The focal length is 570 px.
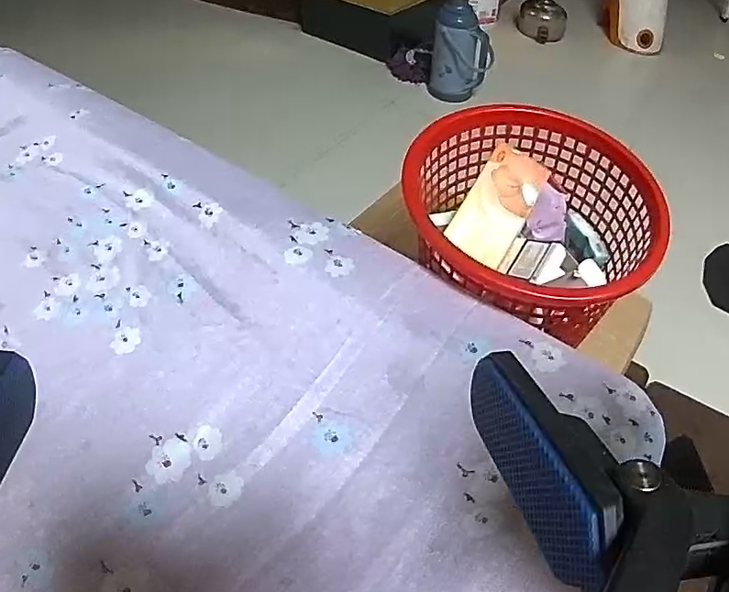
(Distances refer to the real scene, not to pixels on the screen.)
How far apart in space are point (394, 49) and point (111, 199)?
6.148 feet

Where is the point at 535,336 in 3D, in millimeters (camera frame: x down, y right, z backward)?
(27, 106, -339)

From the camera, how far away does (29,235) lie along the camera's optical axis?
0.389 meters

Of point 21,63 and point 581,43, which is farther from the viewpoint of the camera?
point 581,43

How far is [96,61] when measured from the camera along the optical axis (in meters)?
2.099

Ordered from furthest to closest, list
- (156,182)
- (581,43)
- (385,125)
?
(581,43) → (385,125) → (156,182)

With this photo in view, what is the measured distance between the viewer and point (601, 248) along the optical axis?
0.458m

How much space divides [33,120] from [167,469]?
41.9cm

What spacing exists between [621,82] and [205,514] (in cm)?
235.5

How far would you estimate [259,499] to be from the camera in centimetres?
27.4

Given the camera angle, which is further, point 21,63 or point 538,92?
point 538,92

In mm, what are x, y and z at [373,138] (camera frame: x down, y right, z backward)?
(-497, 36, -1754)

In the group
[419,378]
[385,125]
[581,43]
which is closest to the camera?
[419,378]

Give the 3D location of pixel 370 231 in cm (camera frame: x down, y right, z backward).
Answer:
(-6.7, 0.6, -59.1)

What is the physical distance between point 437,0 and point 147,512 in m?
2.263

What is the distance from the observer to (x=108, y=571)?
9.50 inches

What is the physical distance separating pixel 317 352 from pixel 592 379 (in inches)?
6.51

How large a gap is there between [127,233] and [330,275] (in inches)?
6.31

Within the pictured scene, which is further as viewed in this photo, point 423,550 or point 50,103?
point 50,103

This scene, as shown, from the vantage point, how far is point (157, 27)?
7.612 ft

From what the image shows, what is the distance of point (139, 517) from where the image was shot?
0.263 meters

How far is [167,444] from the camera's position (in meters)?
0.290

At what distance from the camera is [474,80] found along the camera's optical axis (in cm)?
184.1
